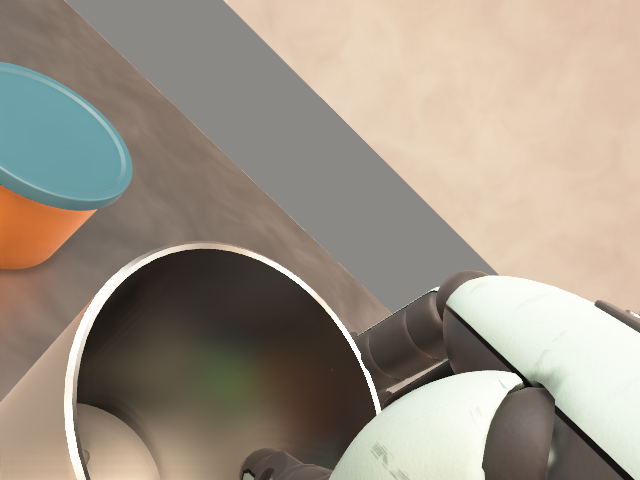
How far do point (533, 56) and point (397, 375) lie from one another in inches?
156.79

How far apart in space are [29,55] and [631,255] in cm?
424.3

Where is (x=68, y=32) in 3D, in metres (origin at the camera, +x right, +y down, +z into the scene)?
(-0.239, -0.197, 0.574)

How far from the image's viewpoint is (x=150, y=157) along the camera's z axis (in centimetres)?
53.1

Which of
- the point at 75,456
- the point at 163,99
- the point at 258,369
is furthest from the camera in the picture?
the point at 163,99

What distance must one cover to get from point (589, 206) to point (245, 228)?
3.891m

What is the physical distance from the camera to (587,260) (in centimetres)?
412.1

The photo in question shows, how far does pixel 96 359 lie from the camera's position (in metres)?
0.160

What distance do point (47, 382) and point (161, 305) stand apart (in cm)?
4.4

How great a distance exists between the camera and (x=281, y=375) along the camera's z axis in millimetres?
153

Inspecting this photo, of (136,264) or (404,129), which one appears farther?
(404,129)

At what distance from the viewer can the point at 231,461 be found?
16.7 centimetres

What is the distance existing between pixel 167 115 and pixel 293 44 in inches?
142.07

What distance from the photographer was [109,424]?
0.187 m

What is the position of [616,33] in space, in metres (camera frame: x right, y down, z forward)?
(1.753, -1.221, 3.571)

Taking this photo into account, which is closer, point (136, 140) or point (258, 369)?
point (258, 369)

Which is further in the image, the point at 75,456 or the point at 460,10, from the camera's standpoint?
the point at 460,10

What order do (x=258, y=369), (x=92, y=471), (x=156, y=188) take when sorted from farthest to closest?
(x=156, y=188)
(x=92, y=471)
(x=258, y=369)

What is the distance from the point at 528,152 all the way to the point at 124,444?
4062 mm

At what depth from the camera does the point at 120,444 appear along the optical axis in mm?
186

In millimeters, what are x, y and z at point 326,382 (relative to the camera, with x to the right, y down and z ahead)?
(2, 34, 145)

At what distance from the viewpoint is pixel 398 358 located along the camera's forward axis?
131 millimetres

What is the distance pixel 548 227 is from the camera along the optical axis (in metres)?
4.095
